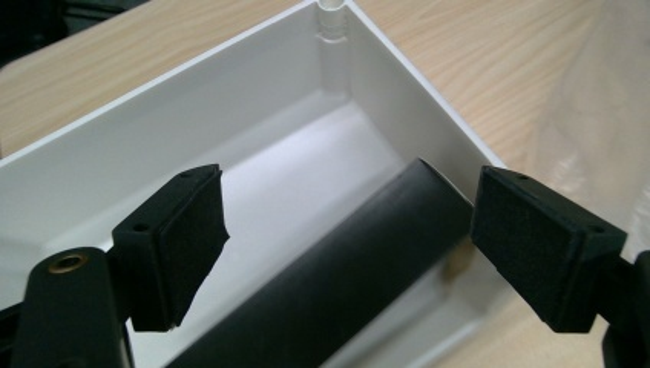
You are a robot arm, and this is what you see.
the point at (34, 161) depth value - 199 mm
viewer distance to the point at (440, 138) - 187 mm
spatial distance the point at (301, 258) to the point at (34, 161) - 172 mm
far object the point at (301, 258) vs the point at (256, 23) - the point at (256, 23)
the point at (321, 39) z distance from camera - 232 mm
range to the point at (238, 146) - 268 mm
